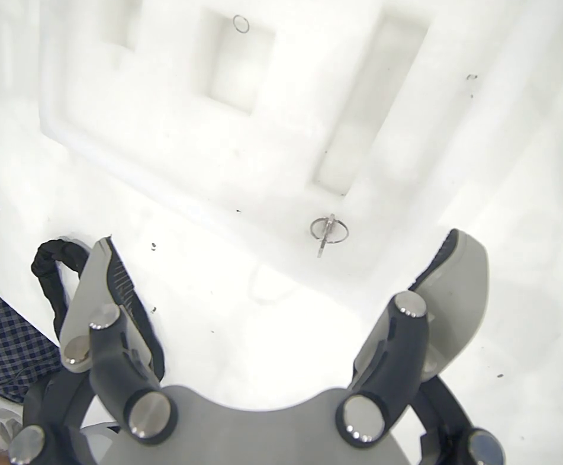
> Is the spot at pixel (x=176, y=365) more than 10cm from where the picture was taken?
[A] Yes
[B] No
[A]
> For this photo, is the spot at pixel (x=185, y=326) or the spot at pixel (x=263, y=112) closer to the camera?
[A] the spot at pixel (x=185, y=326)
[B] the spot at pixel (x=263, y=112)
[B]
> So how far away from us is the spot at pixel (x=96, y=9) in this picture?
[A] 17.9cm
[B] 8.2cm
[A]
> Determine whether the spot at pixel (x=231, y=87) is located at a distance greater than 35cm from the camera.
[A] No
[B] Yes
[A]
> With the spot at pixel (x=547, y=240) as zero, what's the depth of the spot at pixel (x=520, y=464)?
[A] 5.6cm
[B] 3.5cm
[A]
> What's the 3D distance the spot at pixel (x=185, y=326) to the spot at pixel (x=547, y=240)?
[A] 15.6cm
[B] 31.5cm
[B]
